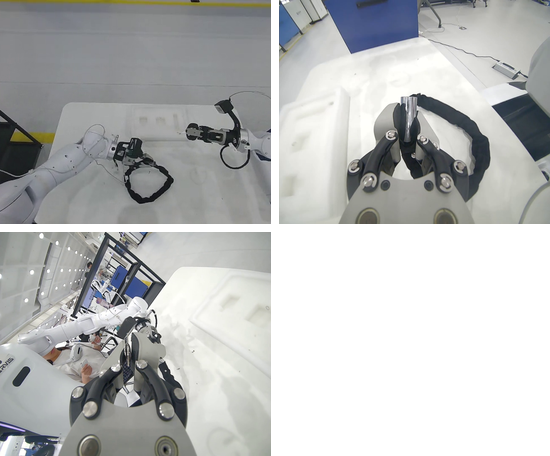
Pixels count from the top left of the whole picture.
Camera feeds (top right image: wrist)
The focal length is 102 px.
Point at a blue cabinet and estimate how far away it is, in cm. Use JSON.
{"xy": [374, 21], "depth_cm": 46.2}
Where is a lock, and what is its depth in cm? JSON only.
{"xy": [408, 114], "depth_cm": 11.5}
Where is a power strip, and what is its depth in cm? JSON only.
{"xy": [506, 67], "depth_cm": 109.1}
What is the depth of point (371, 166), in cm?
6.5
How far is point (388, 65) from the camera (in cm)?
40.1
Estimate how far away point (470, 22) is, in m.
2.051
